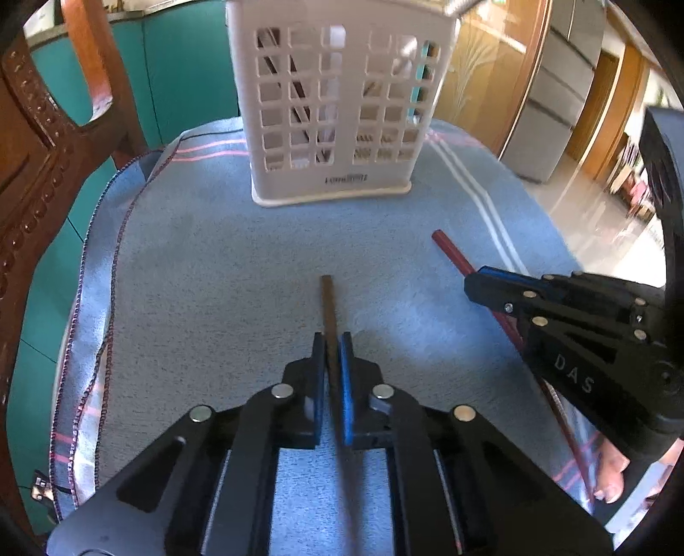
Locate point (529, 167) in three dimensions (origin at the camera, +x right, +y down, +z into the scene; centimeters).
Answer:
(122.4, -66.4, 116.7)

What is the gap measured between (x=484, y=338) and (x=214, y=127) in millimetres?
316

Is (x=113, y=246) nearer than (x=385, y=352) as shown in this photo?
No

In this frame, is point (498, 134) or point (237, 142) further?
point (498, 134)

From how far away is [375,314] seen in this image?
144mm

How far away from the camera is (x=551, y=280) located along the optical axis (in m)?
0.113

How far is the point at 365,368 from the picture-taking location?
0.311ft

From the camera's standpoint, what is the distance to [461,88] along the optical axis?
2.403ft

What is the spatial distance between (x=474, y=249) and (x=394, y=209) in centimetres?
7.0

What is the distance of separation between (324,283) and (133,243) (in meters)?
0.136

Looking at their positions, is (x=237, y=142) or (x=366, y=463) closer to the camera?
(x=366, y=463)

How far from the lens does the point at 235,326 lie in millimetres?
133

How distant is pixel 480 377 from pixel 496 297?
0.152ft

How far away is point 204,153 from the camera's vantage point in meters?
0.217

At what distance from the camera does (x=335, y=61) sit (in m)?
0.113

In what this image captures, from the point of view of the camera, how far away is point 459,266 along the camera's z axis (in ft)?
0.539

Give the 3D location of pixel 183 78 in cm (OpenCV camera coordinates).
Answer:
(-65.6, -87.6, 78.3)
